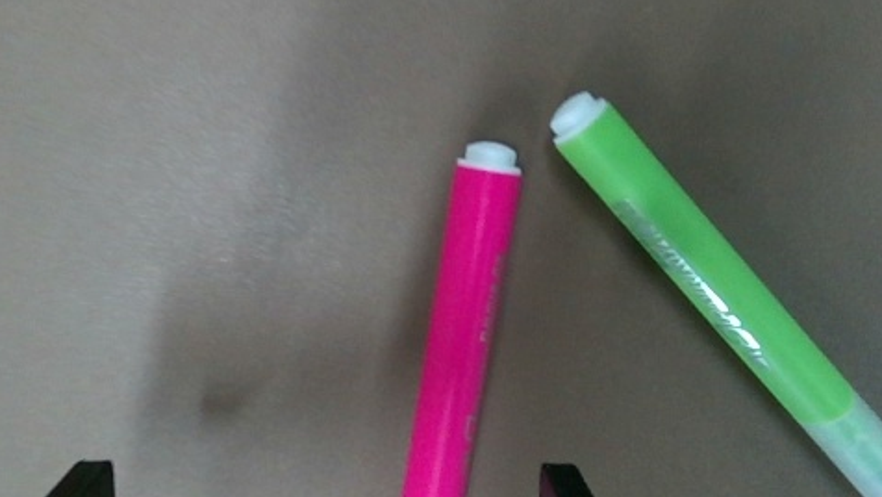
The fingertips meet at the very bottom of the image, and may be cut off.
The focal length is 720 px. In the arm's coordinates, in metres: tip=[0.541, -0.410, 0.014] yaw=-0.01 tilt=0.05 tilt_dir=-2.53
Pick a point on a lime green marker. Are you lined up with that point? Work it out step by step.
Lime green marker: pixel (601, 145)
Where the gripper would land: (337, 443)
Gap right in the image ≈ 0.064 m
Gap up in the image ≈ 0.075 m
Image right, in the arm's axes = (cos(yaw), sin(yaw)) = (cos(-0.01), sin(-0.01)) = (1.000, -0.010)
Image up, in the arm's axes = (-sin(yaw), cos(yaw)) = (0.010, 1.000)
Move = gap right × image right + gap up × image up = 0.064 × (1.000, -0.010) + 0.075 × (0.010, 1.000) = (0.065, 0.074) m
Target = tip + move = (0.541, -0.410) + (0.065, 0.074) = (0.606, -0.336) m
Length of the move = √(0.065² + 0.074²) = 0.098 m
Lined up (within 0.02 m)? 0.098 ≥ 0.02, so no
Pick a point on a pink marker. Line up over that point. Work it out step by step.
Pink marker: pixel (486, 190)
Where the gripper would land: (337, 443)
Gap right in the image ≈ 0.037 m
Gap up in the image ≈ 0.065 m
Image right, in the arm's axes = (cos(yaw), sin(yaw)) = (cos(-0.01), sin(-0.01)) = (1.000, -0.010)
Image up, in the arm's axes = (-sin(yaw), cos(yaw)) = (0.010, 1.000)
Move = gap right × image right + gap up × image up = 0.037 × (1.000, -0.010) + 0.065 × (0.010, 1.000) = (0.038, 0.065) m
Target = tip + move = (0.541, -0.410) + (0.038, 0.065) = (0.579, -0.345) m
Length of the move = √(0.038² + 0.065²) = 0.075 m
Lined up to begin with (within 0.02 m)? 0.075 ≥ 0.02, so no
